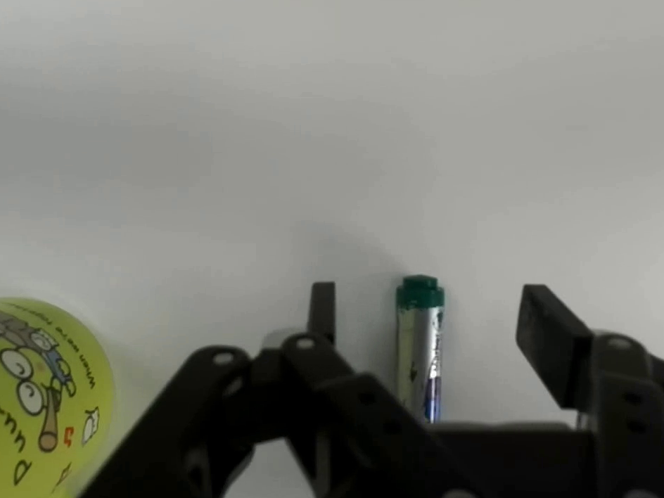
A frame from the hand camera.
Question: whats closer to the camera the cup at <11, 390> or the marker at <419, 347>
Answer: cup

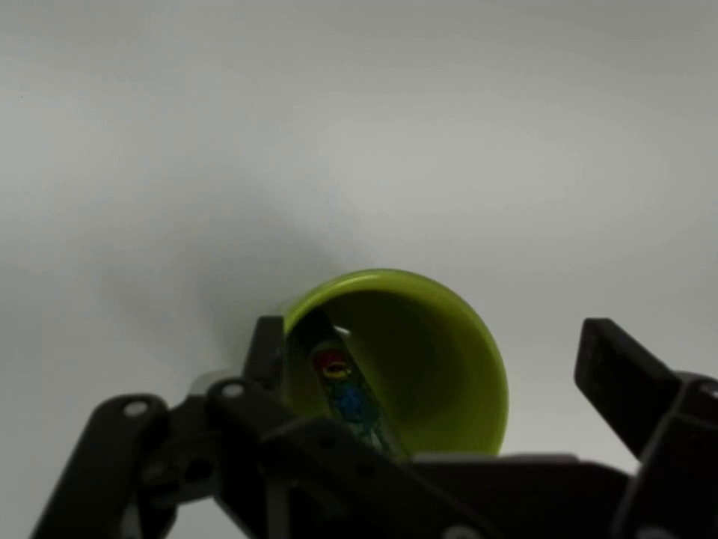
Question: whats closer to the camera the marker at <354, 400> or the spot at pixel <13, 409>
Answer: marker at <354, 400>

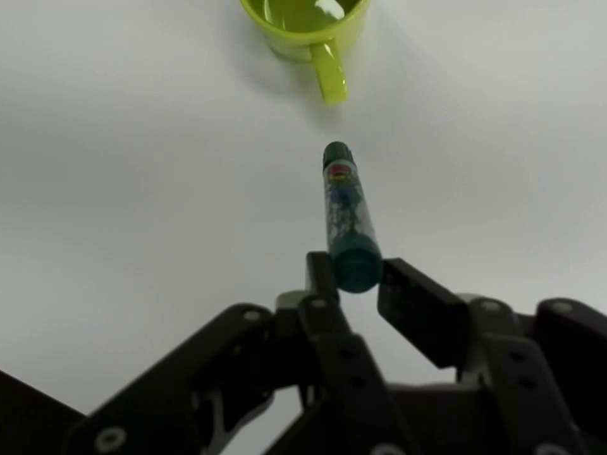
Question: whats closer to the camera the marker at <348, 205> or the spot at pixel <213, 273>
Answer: marker at <348, 205>

